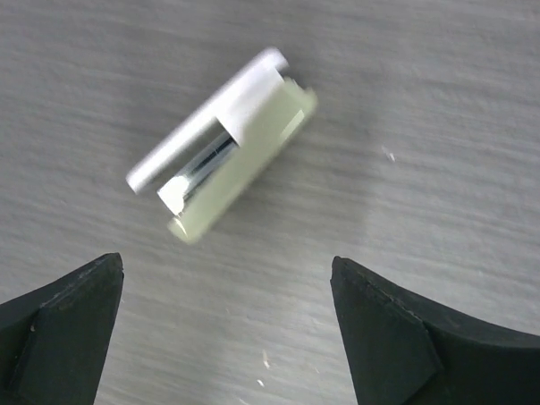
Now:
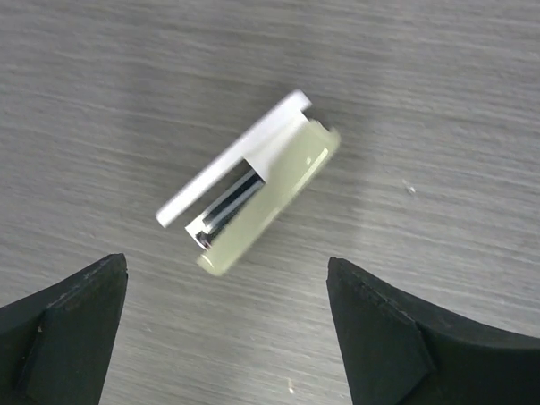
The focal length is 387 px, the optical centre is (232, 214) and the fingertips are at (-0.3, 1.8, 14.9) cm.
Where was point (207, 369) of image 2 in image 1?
[181, 341]
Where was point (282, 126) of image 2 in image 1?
[256, 85]
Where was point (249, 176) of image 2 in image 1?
[223, 139]
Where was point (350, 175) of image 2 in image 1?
[328, 140]
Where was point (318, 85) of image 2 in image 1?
[297, 45]
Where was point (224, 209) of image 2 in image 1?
[196, 174]
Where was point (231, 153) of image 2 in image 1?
[203, 113]
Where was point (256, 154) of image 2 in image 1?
[229, 115]
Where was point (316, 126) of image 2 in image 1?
[291, 86]
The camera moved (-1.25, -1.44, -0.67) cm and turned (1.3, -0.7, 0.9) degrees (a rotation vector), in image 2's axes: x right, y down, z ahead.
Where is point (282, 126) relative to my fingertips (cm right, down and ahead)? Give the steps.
Match in image 1: (256, 85)
Lens distortion: small
With the camera's turn undone = (256, 85) rotated by (-1.3, 0.7, -0.9) degrees = (259, 94)
Shift in y = 94 − 126 = -32 px
Pixels from centre = 94 − 214 = -120 px
Depth = (focal length × move down − pixels from centre × move ahead) ÷ shift = (387 × (-1.44) − (-120) × (-0.67)) ÷ (-32) = (-557.28 − 80.4) ÷ (-32) = -637.68 ÷ (-32) = 19.9 cm
Right of the camera = (x − centre x) × depth ÷ focal length = (282 − 232) × 19.9 ÷ 387 = 2.6 cm
Down from the camera = (y − centre y) × depth ÷ focal length = (126 − 214) × 19.9 ÷ 387 = -4.5 cm
Offset = (right, down, depth) − fingertips = (2.6, -4.5, 19.9) − (-0.3, 1.8, 14.9) = (2.9, -6.3, 5.0) cm
Between the fingers? no
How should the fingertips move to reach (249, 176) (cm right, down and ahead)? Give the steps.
Match in image 1: (223, 139)
Lens distortion: small
With the camera's turn undone = (223, 139) rotated by (-1.3, 0.7, -0.9) degrees = (227, 148)
Shift in y = 148 − 176 = -28 px
Pixels from centre = 148 − 214 = -66 px
Depth = (focal length × move down − pixels from centre × move ahead) ÷ shift = (387 × (-1.44) − (-66) × (-0.67)) ÷ (-28) = (-557.28 − 44.22) ÷ (-28) = -601.5 ÷ (-28) = 21.5 cm
Right of the camera = (x − centre x) × depth ÷ focal length = (249 − 232) × 21.5 ÷ 387 = 0.9 cm
Down from the camera = (y − centre y) × depth ÷ focal length = (176 − 214) × 21.5 ÷ 387 = -2.1 cm
Offset = (right, down, depth) − fingertips = (0.9, -2.1, 21.5) − (-0.3, 1.8, 14.9) = (1.2, -3.9, 6.6) cm
Between the fingers? no
